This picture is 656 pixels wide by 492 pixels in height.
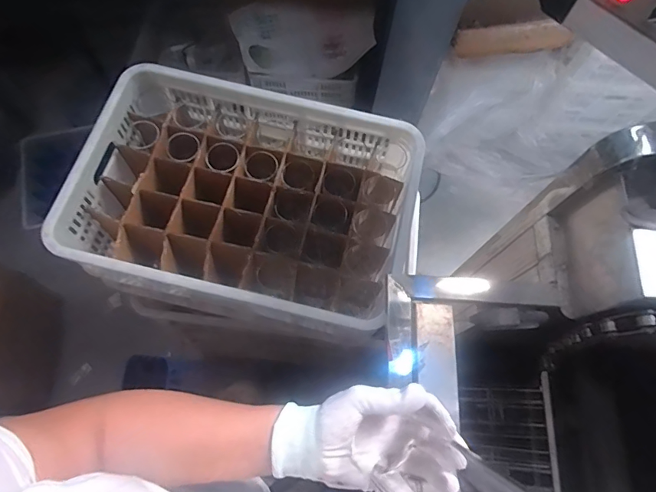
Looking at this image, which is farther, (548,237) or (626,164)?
(548,237)

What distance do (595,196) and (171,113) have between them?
831 mm

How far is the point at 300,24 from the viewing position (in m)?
1.730

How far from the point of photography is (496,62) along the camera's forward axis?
1.543 metres

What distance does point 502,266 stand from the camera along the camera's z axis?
960 mm

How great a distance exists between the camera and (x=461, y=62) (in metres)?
1.573

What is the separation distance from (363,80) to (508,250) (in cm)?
98.8

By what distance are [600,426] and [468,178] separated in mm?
1194

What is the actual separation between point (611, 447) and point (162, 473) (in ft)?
3.427

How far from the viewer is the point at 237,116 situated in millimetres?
976

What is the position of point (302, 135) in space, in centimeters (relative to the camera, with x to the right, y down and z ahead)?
(-5.6, -24.3, 97.2)

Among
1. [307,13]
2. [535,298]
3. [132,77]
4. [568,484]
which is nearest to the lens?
[535,298]

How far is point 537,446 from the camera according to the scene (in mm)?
853

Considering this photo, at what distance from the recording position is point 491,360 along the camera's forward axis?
3.760 ft

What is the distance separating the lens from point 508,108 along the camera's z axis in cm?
168.5

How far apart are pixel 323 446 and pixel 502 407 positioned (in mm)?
656

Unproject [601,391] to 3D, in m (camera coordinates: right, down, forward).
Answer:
(0.640, 0.341, 1.037)

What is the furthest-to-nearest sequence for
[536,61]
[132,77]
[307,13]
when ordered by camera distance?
[307,13], [536,61], [132,77]

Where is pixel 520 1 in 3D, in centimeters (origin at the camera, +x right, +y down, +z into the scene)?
(65.6, -83.3, 151.0)

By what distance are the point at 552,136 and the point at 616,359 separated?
1.140 m

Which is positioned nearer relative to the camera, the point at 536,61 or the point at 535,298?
the point at 535,298

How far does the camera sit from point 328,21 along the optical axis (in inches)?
66.96

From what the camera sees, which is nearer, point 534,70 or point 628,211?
point 628,211
